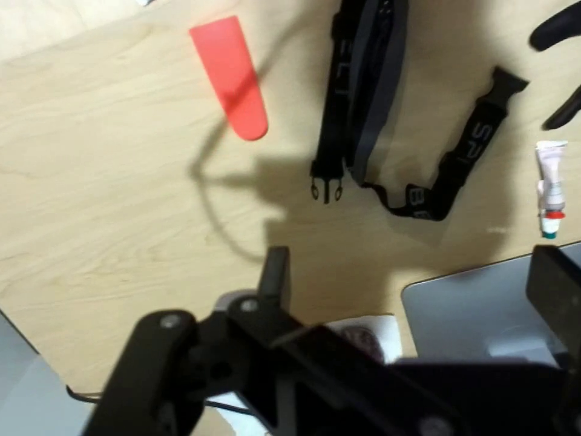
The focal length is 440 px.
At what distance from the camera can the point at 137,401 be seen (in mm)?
85

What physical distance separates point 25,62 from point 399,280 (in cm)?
42.9

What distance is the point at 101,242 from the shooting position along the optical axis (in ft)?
1.657

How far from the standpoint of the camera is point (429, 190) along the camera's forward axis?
42.0 centimetres

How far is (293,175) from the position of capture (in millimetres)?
454

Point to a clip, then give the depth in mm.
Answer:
(338, 85), 393 mm

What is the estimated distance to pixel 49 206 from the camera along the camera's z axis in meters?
0.487

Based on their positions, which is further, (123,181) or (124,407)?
(123,181)

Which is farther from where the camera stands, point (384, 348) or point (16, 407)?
point (16, 407)

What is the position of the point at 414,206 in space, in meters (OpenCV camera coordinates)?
(0.121, -0.011, 0.422)

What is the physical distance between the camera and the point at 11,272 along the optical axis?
1.742 feet

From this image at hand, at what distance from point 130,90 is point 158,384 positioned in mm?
385

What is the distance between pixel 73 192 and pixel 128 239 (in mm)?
72

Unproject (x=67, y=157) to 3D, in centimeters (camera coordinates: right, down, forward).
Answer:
(-21.8, -5.9, 45.9)

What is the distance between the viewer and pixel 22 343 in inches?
59.23

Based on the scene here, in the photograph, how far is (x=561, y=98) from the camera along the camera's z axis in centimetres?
40.0

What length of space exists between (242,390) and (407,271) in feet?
1.363
